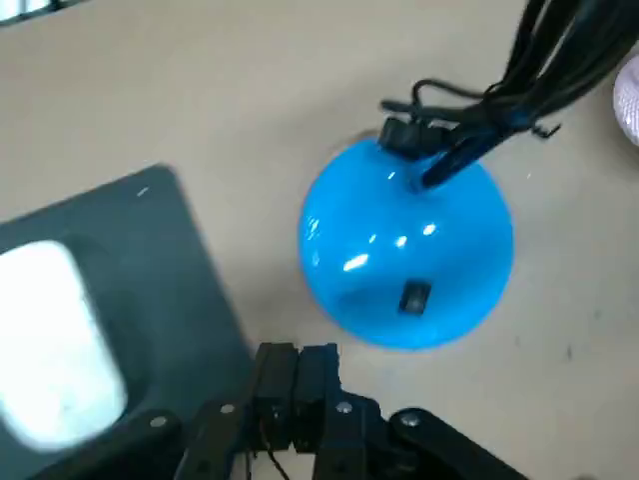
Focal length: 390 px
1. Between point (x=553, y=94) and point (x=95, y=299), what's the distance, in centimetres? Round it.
Roughly 24 centimetres in a straight line.
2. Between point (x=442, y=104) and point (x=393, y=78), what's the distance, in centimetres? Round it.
Roughly 4 centimetres in a straight line.
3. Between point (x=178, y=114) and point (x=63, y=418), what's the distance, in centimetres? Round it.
Roughly 18 centimetres in a straight line.
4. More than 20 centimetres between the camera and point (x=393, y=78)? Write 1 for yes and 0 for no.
1
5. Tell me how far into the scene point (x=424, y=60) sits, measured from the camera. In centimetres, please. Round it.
Around 26 centimetres.
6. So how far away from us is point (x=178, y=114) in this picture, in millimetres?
I'd say 240 millimetres.
